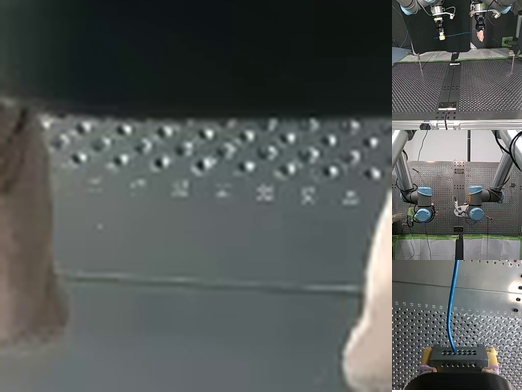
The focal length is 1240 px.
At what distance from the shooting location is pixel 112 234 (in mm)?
561

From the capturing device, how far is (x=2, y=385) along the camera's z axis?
50.6 centimetres

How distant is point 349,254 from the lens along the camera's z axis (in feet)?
1.831

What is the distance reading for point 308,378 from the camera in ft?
1.690

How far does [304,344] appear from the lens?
0.525 m

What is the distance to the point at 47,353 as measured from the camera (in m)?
0.517

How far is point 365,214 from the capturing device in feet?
1.882

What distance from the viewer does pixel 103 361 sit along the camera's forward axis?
0.516m

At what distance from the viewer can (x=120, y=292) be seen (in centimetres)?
53.9
